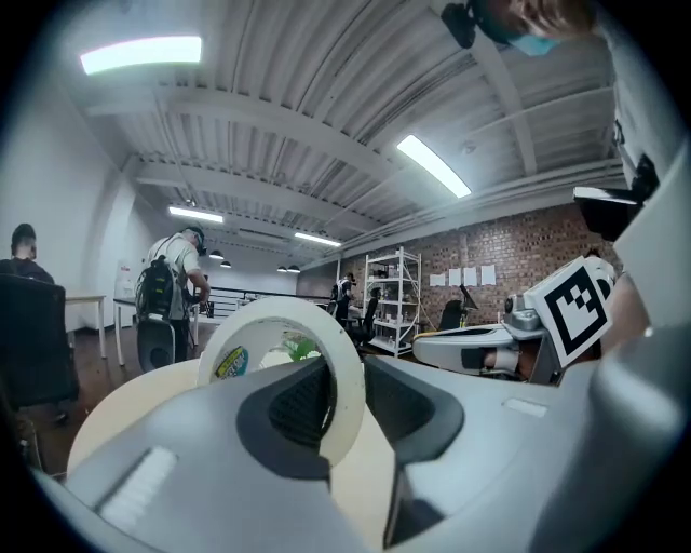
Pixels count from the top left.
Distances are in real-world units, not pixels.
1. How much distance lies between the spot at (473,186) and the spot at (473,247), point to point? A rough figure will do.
1.0 m
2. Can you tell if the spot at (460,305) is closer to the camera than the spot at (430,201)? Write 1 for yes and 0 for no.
1
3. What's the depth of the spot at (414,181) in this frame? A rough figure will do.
2.3 m
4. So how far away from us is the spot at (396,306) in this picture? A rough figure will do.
3.4 m
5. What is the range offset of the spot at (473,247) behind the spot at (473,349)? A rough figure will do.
2.1 m
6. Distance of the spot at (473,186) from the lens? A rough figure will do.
2.1 m
